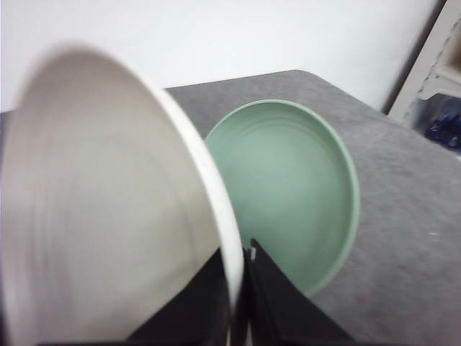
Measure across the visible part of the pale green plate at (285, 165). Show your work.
Actual size ≈ 18.2 cm
Opposite edges: (260, 101), (327, 283)
Apparent size = √((327 - 260)² + (283 - 101)²) = 194 px
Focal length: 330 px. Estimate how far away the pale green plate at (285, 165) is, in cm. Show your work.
Distance from the camera = focal length · actual size / apparent size = 330 · 18.2 / 194 = 31.0 cm
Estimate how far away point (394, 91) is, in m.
1.379
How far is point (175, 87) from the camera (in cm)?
69.5
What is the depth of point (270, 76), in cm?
85.0
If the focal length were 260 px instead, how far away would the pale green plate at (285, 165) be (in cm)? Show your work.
Distance from the camera = focal length · actual size / apparent size = 260 · 18.2 / 194 = 24.4 cm
